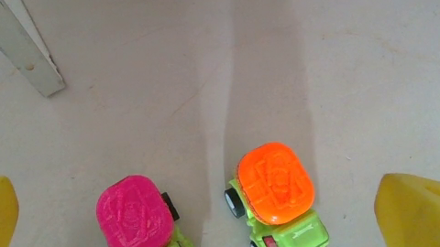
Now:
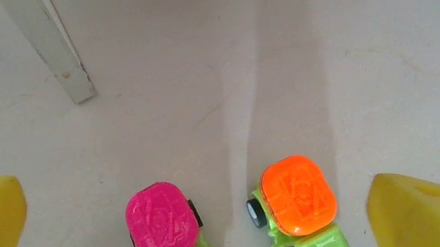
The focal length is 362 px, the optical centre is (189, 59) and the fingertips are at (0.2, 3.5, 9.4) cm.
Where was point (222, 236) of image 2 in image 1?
[200, 228]
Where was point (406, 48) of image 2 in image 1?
[383, 29]
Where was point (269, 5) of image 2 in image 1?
out of view
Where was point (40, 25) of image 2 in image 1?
out of view
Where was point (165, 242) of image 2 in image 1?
[137, 238]
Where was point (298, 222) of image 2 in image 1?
[275, 211]
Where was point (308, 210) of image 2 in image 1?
[285, 198]
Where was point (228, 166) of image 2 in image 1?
[205, 156]
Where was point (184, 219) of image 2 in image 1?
[157, 212]
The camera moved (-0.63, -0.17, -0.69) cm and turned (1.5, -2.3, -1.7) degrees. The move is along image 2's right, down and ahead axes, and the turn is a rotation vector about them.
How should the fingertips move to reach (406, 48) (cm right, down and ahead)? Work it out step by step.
Match in image 1: (383, 29)
Lens distortion: small
Corrected for the turn = (383, 29) rotated by (-1.5, 2.3, 1.7) degrees = (402, 44)
Parallax in x = 402 - 406 = -4 px, too small to triangulate
Depth ≈ 21.5 cm
Right of the camera ≈ 13.1 cm
Down from the camera ≈ -0.7 cm
From the fingertips = (right, down, depth) - fingertips = (13.1, -0.7, 21.5) - (0.2, 3.5, 9.4) = (12.9, -4.2, 12.1) cm
Between the fingers? no
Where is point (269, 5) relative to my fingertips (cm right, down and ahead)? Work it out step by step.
Match in image 1: out of view, so can't triangulate
Depth ≈ 22.7 cm
Right of the camera = (x - centre x) · depth / focal length = (269 - 189) · 22.7 / 362 = 5.0 cm
Down from the camera = (y - centre y) · depth / focal length = (5 - 59) · 22.7 / 362 = -3.4 cm
From the fingertips = (right, down, depth) - fingertips = (5.0, -3.4, 22.7) - (0.2, 3.5, 9.4) = (4.8, -6.9, 13.3) cm
Between the fingers? no
